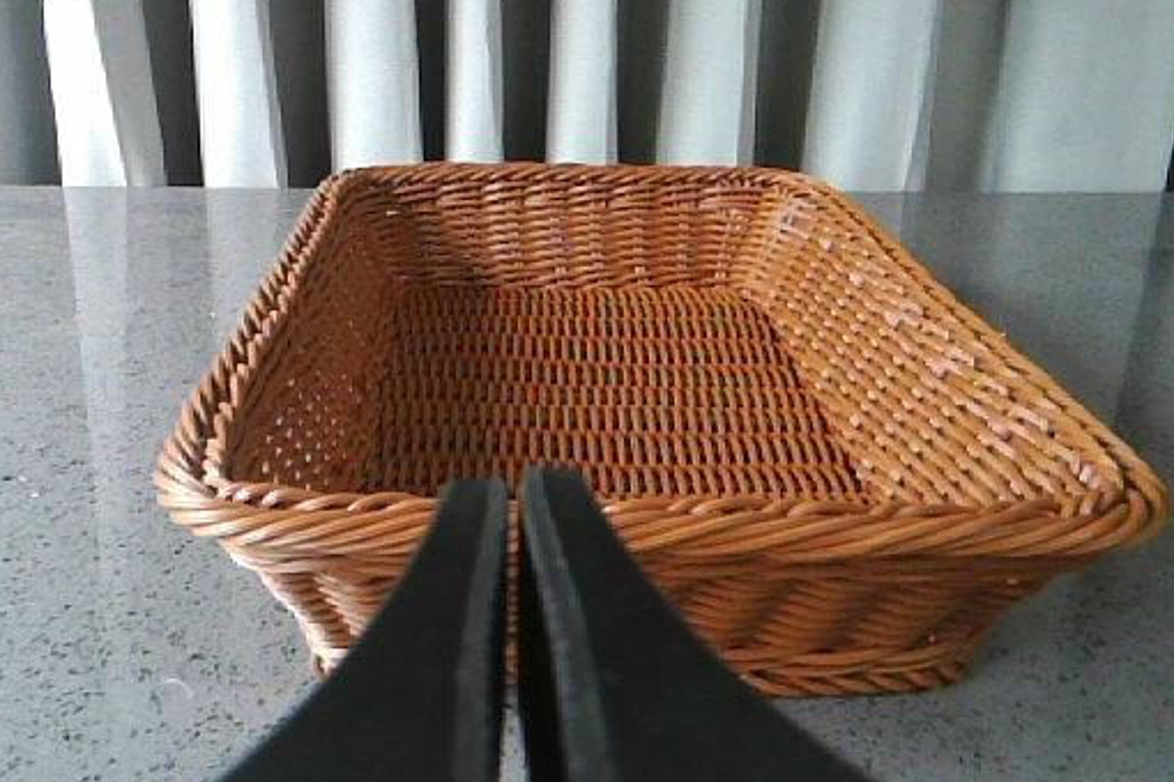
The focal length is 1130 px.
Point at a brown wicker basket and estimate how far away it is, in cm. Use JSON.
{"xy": [947, 479], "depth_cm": 35.0}
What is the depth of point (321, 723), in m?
0.070
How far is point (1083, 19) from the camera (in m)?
0.741
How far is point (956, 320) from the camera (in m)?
0.379
